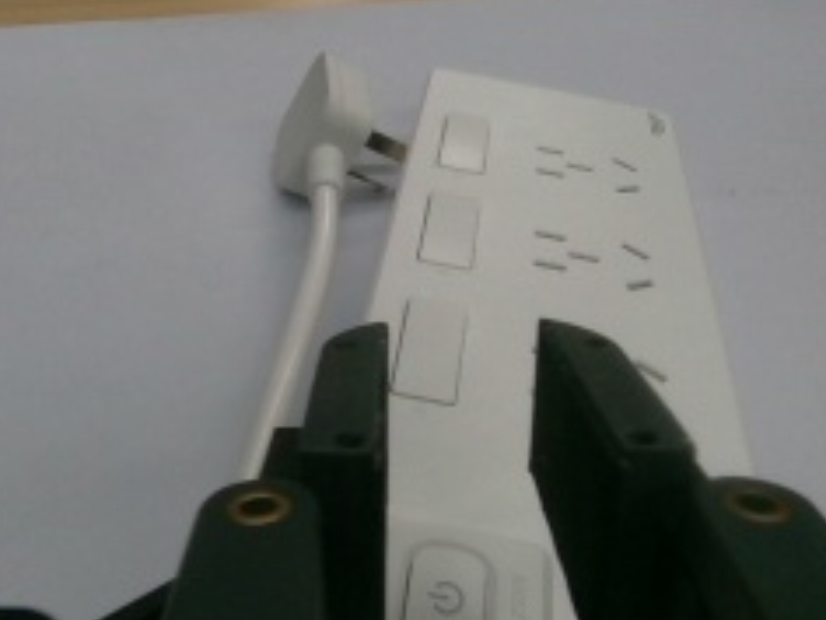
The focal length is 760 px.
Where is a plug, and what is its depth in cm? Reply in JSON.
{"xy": [327, 131], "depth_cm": 21.9}
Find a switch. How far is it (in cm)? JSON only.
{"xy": [449, 579], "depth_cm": 12.6}
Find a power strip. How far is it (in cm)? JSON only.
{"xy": [540, 229], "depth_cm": 20.3}
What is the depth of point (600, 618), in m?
0.079
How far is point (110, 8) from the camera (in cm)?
35.8
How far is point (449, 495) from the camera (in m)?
0.142
